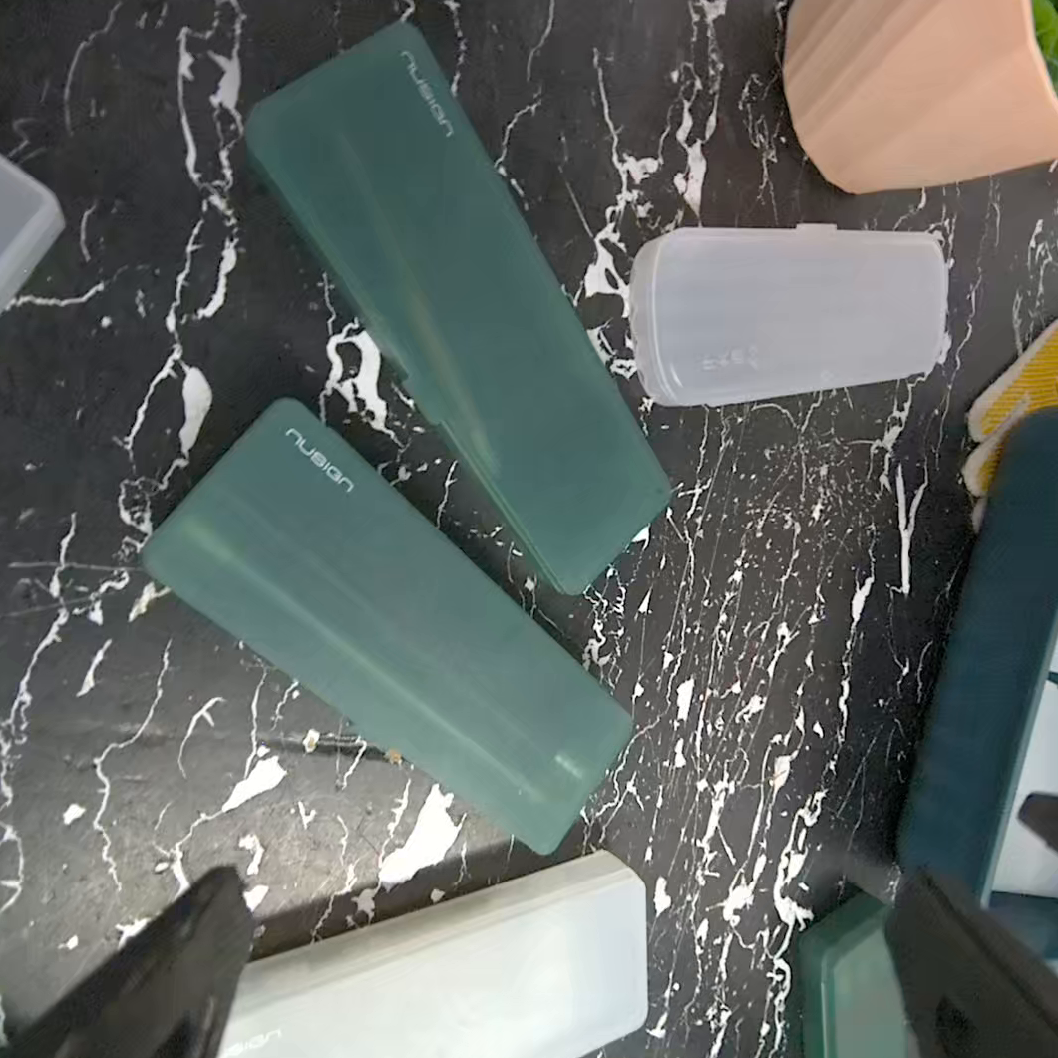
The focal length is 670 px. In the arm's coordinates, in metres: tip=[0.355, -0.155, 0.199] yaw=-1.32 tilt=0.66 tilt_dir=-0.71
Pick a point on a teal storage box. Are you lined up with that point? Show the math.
Teal storage box: pixel (361, 142)
Where the gripper would land if it went straight down: (327, 636)
Error right in the image ≈ 0.018 m
Error up in the image ≈ 0.154 m
Image right, in the arm's axes = (cos(yaw), sin(yaw)) = (cos(-1.32), sin(-1.32)) = (0.248, -0.969)
Image up, in the arm's axes = (-sin(yaw), cos(yaw)) = (0.969, 0.248)
Move = error right * image right + error up * image up = 0.018 * (0.248, -0.969) + 0.154 * (0.969, 0.248) = (0.154, 0.021) m
Target = tip + move = (0.355, -0.155) + (0.154, 0.021) = (0.509, -0.134) m
Length of the move = sqrt(0.154^2 + 0.021^2) = 0.155 m
Lined up (within 0.02 m)? 0.155 >= 0.02, so no
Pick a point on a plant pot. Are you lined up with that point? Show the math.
Plant pot: pixel (919, 92)
Where the gripper would land if it went straight down: (327, 636)
Error right in the image ≈ 0.234 m
Error up in the image ≈ 0.198 m
Image right, in the arm's axes = (cos(yaw), sin(yaw)) = (cos(-1.32), sin(-1.32)) = (0.248, -0.969)
Image up, in the arm's axes = (-sin(yaw), cos(yaw)) = (0.969, 0.248)
Move = error right * image right + error up * image up = 0.234 * (0.248, -0.969) + 0.198 * (0.969, 0.248) = (0.250, -0.178) m
Target = tip + move = (0.355, -0.155) + (0.250, -0.178) = (0.605, -0.333) m
Length of the move = sqrt(0.250^2 + (-0.178)^2) = 0.307 m
Lined up (within 0.02 m)? 0.307 >= 0.02, so no
